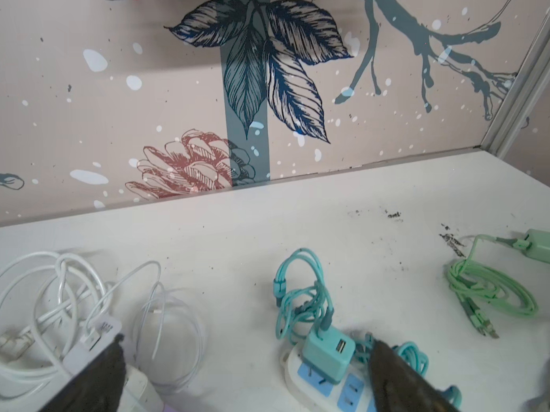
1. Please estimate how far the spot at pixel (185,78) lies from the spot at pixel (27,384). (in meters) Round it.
0.45m.
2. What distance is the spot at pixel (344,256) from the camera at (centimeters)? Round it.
43cm.
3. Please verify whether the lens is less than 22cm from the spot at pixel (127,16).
No.
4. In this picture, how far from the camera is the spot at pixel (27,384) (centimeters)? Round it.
27cm.
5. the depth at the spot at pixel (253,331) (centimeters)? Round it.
33cm.
